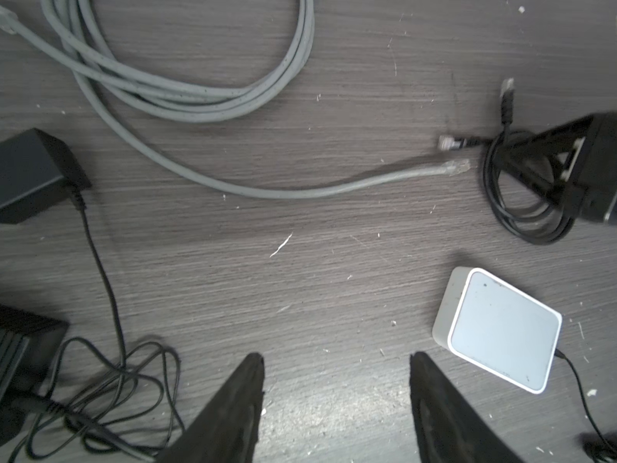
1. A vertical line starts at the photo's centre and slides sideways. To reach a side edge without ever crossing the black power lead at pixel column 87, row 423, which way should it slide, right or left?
Right.
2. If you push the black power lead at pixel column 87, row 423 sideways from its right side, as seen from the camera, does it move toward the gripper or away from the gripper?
Away from the gripper.
